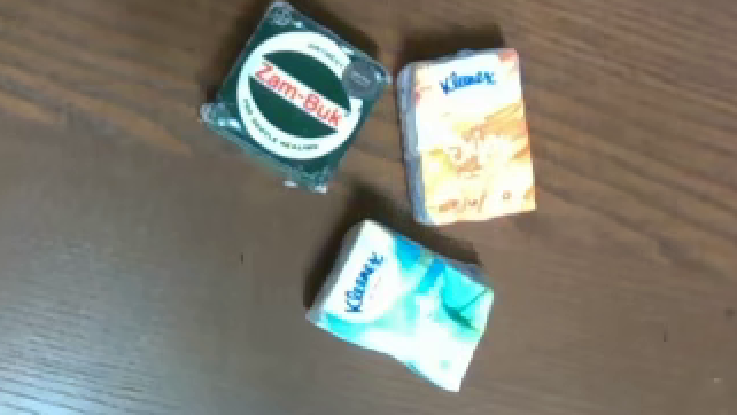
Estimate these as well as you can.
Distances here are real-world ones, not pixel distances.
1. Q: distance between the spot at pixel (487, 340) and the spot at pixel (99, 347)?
approximately 18.6 cm
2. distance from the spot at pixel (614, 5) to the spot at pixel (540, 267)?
approximately 13.6 cm
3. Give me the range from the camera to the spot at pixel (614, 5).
approximately 39.6 cm
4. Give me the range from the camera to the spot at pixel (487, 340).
approximately 37.8 cm
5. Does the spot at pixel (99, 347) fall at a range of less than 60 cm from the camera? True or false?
true
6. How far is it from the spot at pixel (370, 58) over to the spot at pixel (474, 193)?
approximately 7.6 cm
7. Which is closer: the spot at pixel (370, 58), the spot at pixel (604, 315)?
the spot at pixel (370, 58)
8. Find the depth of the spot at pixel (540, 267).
approximately 38.6 cm
